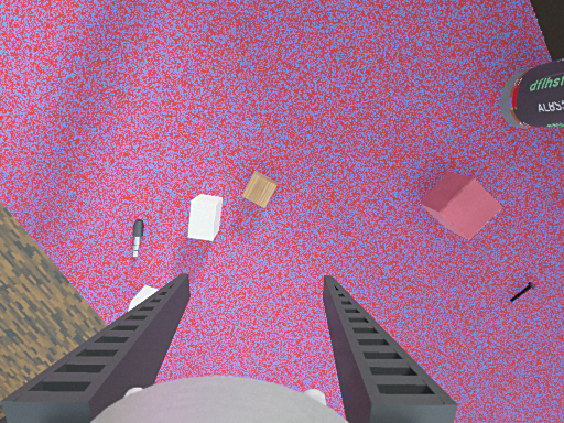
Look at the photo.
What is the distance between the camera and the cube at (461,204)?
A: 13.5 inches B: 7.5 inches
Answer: A
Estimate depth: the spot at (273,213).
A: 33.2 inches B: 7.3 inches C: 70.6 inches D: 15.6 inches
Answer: D
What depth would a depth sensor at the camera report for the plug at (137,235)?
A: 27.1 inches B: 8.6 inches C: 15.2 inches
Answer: C
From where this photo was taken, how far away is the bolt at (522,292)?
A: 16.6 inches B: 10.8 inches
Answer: A
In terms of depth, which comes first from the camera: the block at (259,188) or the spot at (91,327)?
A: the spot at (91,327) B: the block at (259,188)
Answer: B
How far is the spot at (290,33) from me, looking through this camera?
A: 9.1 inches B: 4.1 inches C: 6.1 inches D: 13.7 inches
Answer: D
